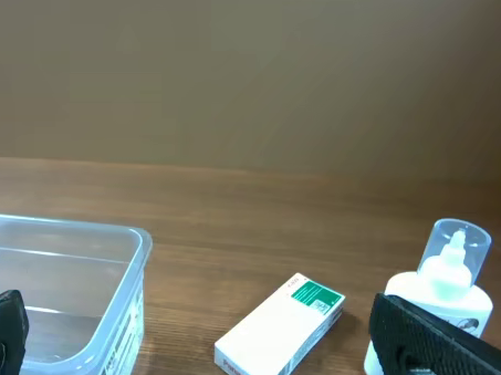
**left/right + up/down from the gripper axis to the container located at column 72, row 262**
Left: 11.6 centimetres; down: 12.0 centimetres

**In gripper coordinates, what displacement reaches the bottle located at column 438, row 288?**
Right: 14.4 centimetres; down: 8.4 centimetres; forward: 10.3 centimetres

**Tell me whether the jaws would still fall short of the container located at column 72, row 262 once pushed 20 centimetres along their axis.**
No

